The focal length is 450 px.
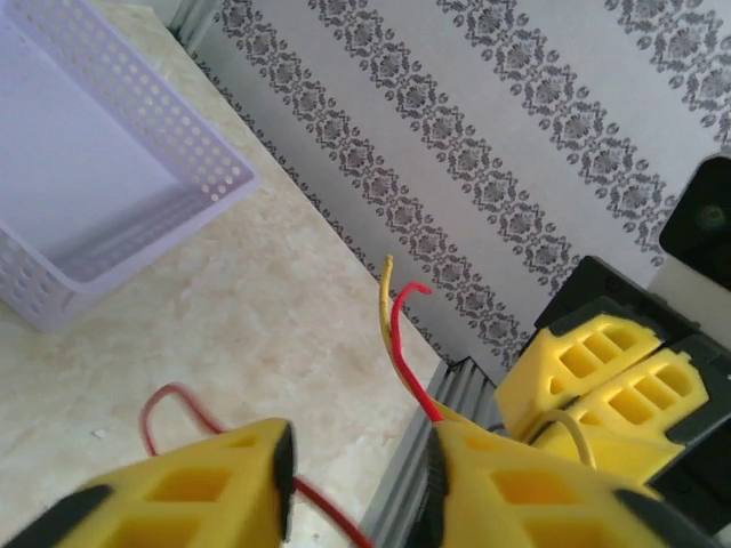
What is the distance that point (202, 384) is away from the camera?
39.6cm

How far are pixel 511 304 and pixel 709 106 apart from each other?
0.35 metres

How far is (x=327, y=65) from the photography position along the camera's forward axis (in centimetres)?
68.4

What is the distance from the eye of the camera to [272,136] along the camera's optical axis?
2.501 ft

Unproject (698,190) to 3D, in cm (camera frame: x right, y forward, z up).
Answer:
(11.6, 15.1, 3.0)

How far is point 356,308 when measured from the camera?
2.026 feet

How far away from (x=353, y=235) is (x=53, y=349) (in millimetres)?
504

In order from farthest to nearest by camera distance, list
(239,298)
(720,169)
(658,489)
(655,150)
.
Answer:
(655,150)
(239,298)
(658,489)
(720,169)

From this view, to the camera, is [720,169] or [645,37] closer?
[720,169]

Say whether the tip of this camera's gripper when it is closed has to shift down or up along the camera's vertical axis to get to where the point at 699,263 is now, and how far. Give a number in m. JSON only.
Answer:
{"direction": "up", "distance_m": 0.039}

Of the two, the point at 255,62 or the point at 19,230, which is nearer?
the point at 19,230

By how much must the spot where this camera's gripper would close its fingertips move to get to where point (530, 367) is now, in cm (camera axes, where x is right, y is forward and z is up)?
(5.7, 5.6, 0.4)

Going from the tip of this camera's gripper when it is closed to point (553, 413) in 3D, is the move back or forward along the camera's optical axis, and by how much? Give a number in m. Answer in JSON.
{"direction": "forward", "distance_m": 0.036}

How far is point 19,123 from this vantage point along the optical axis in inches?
16.21

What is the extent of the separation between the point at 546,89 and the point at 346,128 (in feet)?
0.96

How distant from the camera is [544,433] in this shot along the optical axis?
13.1 cm

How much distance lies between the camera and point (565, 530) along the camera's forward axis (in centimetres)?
5.8

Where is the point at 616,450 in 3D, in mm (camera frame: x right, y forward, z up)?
(74, 127, -49)

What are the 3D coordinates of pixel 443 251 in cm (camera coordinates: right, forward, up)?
(13.6, 71.1, 4.1)

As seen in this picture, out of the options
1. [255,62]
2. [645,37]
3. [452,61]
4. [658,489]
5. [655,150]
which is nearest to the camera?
[658,489]

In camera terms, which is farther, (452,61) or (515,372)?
(452,61)

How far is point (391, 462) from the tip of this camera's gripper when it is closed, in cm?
44.0

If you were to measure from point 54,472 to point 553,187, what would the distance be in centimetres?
62.2

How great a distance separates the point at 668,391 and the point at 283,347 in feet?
1.28

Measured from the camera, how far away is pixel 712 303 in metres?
0.17

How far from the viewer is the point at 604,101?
0.56m

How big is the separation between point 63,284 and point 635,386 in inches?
12.07
